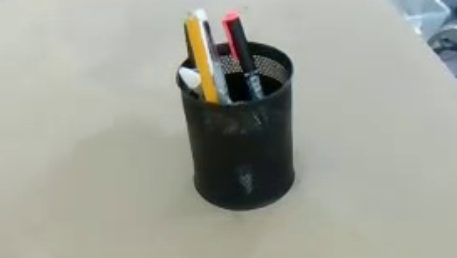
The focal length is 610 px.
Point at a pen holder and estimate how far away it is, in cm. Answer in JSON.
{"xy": [241, 139], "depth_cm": 40.5}
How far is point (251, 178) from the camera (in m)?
0.432
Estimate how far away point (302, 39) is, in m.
0.624
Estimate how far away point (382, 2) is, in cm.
68.7
